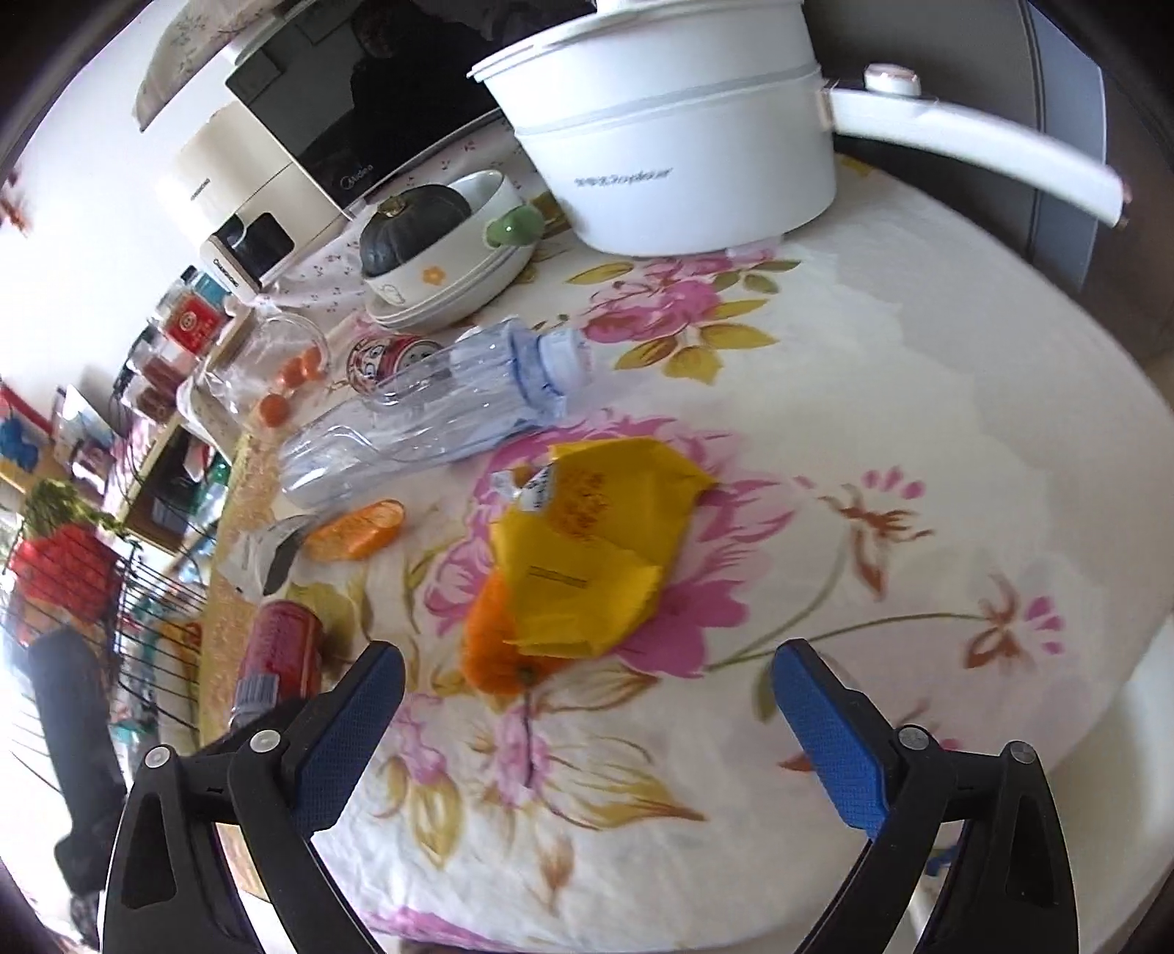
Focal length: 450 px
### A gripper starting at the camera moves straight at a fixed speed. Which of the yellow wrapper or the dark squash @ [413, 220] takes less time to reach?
The yellow wrapper.

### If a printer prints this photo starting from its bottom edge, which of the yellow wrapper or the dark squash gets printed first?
The yellow wrapper.

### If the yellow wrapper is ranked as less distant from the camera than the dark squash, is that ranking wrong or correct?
Correct.

